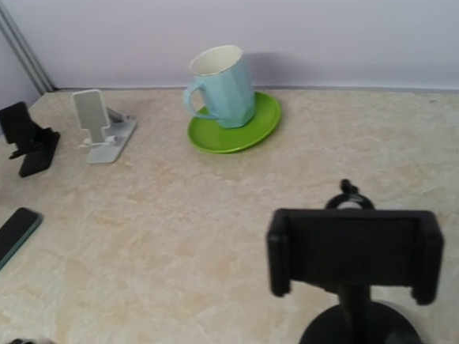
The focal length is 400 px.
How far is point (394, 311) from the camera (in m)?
0.333
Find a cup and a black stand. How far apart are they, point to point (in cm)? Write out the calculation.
Cup: pixel (223, 83), depth ≈ 56.1 cm
Black stand: pixel (35, 141), depth ≈ 73.3 cm
Offset across the image ≈ 35.5 cm
Depth offset = 73.3 − 56.1 = 17.2 cm
Total distance = √(offset across the image² + depth offset²) = √(35.5² + 17.2²) = 39.4 cm
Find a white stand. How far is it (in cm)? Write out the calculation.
Position in the image: (110, 130)
Edges: (99, 91), (115, 159)
Span in pixels = √((115 − 99)² + (159 − 91)²) = 70 px
Actual span ≈ 11.9 cm
Distance = focal length × actual span ÷ span in pixels = 400 × 11.9 ÷ 70 = 68.0 cm
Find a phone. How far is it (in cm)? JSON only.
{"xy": [15, 231], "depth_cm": 61.0}
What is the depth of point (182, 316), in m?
0.417
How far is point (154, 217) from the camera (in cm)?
54.7
